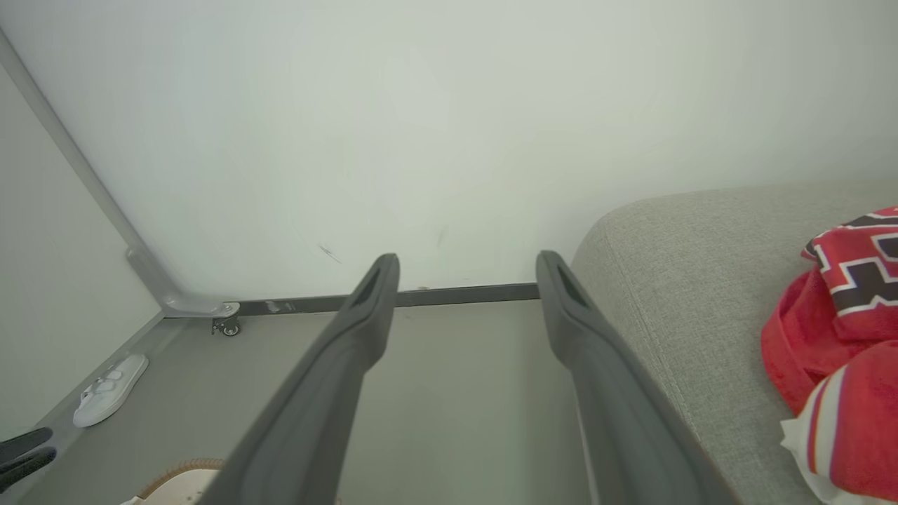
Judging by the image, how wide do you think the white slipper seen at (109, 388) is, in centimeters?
Approximately 7.3cm.
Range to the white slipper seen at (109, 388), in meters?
Approximately 0.695m.
